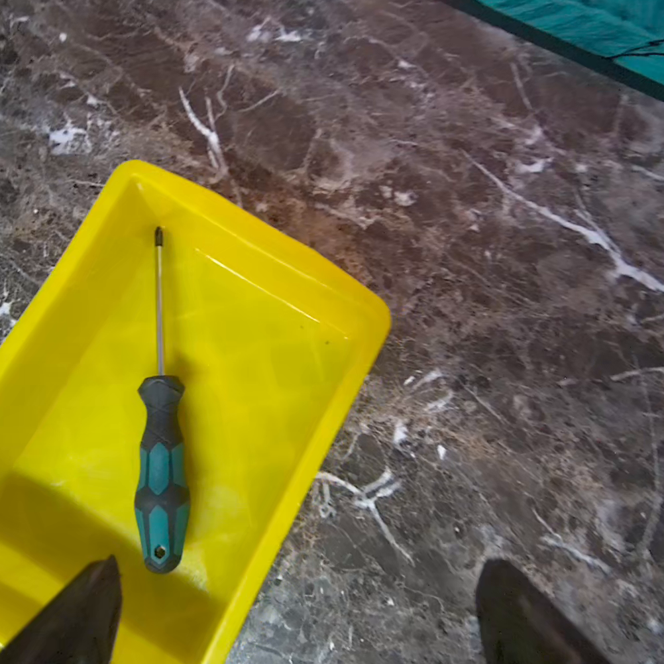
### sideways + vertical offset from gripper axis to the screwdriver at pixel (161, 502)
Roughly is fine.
Shift 0.07 m left and 0.11 m down.

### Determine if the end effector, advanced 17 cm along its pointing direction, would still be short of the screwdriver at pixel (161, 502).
No

